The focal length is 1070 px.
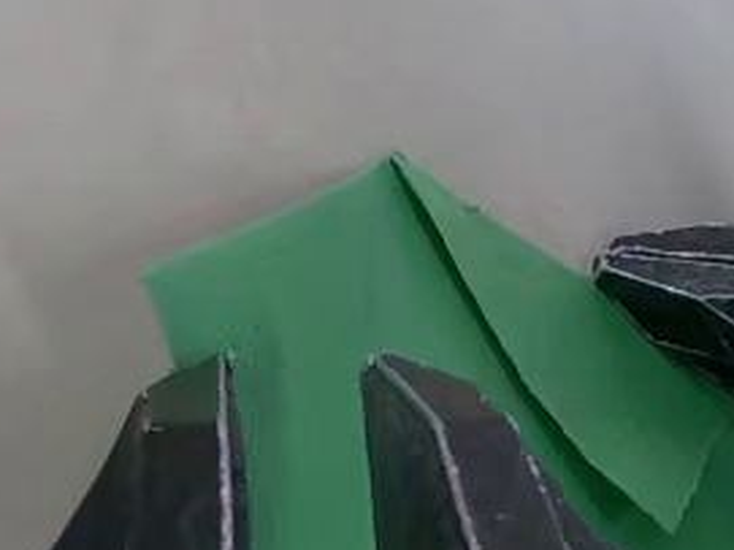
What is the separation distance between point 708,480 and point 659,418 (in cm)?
1.6

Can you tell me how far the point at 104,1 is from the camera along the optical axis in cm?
16.6

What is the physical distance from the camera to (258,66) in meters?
0.18

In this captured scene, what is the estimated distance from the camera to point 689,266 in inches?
7.16

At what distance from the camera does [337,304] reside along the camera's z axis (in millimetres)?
152

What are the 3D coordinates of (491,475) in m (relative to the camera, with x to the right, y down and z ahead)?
(0.008, 0.014, 0.075)

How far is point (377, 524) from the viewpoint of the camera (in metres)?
0.09

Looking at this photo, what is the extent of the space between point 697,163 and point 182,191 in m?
0.13

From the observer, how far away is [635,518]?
0.17 metres

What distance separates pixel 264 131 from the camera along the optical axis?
6.78 inches

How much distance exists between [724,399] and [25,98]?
0.411ft

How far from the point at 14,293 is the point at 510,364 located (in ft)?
0.25

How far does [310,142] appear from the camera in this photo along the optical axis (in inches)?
6.96

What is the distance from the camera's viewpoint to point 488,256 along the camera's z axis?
0.569 ft

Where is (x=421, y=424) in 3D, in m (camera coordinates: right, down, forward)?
(0.004, 0.011, 0.080)

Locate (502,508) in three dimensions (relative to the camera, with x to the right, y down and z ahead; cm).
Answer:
(0.9, 1.5, 7.2)
